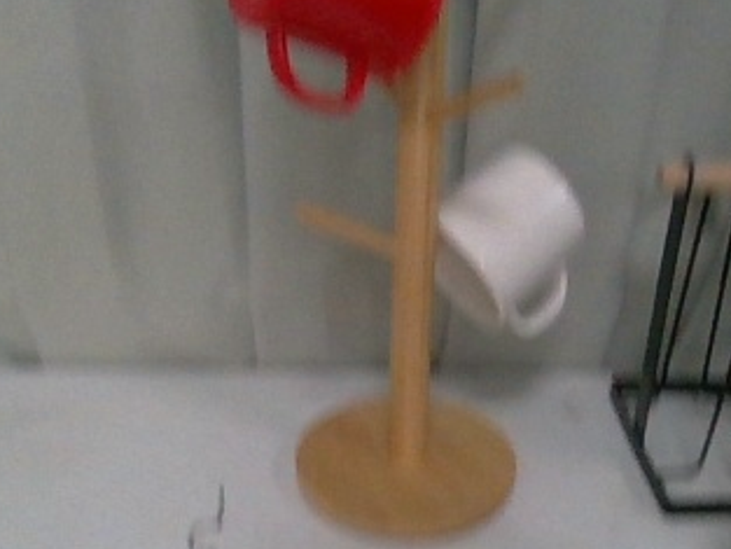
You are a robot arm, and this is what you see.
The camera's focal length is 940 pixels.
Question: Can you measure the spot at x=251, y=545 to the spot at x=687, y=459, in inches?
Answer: Best guess: 10.3 in.

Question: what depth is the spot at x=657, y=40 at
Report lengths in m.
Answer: About 0.505 m from the camera.

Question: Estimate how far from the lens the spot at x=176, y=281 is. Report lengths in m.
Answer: Estimated at 0.586 m.

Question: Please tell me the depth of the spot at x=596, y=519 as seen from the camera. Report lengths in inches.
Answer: Roughly 19.5 in from the viewpoint.

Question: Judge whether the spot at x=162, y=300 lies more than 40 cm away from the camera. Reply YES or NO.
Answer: YES

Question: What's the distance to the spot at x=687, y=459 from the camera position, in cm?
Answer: It's 53.9 cm away.

